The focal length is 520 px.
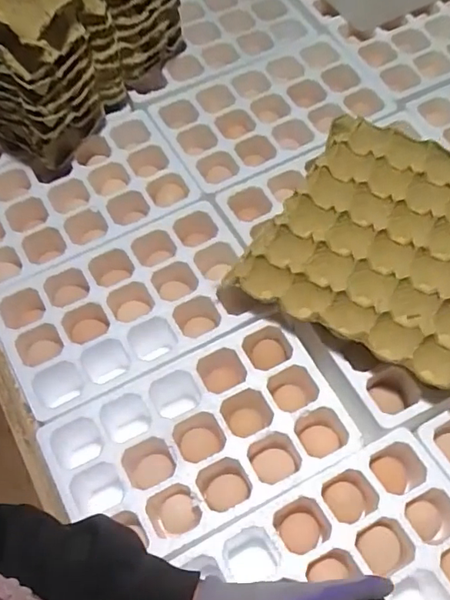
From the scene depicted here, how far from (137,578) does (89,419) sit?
0.23 metres

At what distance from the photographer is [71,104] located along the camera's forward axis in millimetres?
719

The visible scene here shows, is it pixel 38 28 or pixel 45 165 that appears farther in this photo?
pixel 45 165

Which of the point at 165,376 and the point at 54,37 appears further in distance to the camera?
the point at 54,37

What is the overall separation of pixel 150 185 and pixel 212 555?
18.45 inches

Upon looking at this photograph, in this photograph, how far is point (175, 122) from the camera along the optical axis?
792mm

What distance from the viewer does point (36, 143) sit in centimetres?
72.5

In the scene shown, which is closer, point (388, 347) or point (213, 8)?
point (388, 347)

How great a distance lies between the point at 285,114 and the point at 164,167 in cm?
18.5

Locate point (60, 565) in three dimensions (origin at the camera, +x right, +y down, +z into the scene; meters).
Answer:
(-0.117, 0.186, 0.338)

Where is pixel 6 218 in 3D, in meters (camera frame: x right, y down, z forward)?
(-0.284, -0.097, 0.734)

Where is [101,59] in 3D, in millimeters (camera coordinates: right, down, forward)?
(-155, -294, 762)

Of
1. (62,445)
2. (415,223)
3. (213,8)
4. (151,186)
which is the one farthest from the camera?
(213,8)

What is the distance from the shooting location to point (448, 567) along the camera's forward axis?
453 mm

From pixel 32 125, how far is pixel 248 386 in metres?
0.41

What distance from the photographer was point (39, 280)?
651 mm

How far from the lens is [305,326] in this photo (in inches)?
23.02

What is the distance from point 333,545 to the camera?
44.2cm

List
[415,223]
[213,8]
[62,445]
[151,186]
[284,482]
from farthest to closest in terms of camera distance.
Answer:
1. [213,8]
2. [151,186]
3. [415,223]
4. [62,445]
5. [284,482]

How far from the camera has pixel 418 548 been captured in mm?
438

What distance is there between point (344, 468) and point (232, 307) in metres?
0.23

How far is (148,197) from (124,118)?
15.1 cm

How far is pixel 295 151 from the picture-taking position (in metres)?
0.74
